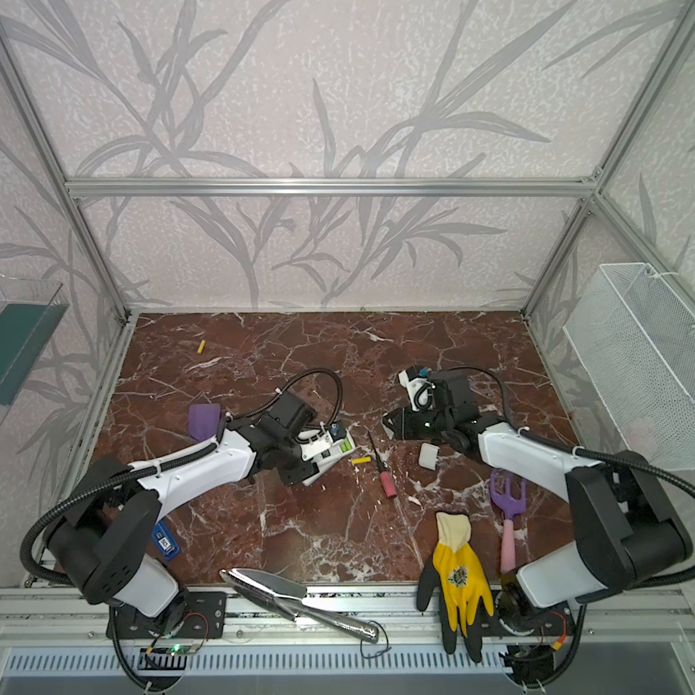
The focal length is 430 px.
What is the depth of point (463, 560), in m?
0.781
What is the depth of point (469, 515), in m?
0.870
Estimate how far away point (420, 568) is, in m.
0.809
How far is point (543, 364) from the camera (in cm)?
115.3
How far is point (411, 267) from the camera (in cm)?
118.9
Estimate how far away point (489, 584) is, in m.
0.748
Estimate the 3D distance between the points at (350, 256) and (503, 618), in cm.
86.1
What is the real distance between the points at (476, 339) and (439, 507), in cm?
50.9
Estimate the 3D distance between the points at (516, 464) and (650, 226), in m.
0.620
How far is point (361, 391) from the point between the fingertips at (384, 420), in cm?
15.7
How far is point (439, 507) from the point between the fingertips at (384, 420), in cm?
20.9
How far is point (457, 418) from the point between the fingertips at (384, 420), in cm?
21.7
